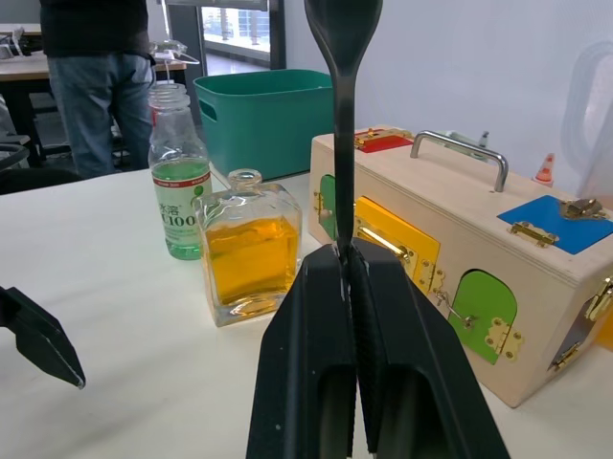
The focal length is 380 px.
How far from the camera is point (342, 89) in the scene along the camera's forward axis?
0.097 meters

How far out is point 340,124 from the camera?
97mm

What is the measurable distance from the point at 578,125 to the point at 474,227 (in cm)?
20.1

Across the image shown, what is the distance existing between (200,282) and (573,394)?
367 mm

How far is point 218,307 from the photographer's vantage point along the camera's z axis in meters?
0.357

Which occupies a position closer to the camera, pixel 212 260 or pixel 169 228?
pixel 212 260

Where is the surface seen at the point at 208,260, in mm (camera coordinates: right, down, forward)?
(-83, 29, 333)

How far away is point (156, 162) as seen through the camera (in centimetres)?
40.8

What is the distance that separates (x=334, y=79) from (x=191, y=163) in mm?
340

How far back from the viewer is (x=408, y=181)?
351mm

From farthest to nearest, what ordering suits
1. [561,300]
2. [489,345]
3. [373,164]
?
[373,164] → [489,345] → [561,300]

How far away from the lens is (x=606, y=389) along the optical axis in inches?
12.47

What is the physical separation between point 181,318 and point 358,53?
13.26 inches

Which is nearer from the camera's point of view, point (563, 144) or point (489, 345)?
point (489, 345)

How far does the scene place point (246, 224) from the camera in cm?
32.9

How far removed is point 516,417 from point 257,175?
0.289 m

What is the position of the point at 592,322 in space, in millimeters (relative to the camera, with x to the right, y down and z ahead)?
(233, 77, 299)

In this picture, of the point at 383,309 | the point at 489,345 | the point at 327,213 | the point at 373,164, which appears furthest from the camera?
the point at 327,213

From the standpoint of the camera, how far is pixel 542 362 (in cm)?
27.2

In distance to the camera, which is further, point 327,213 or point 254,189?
point 327,213

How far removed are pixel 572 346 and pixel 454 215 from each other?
14.5cm

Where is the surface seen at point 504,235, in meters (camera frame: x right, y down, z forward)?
(0.145, 0.006, 0.269)

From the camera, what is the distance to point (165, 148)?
1.319ft
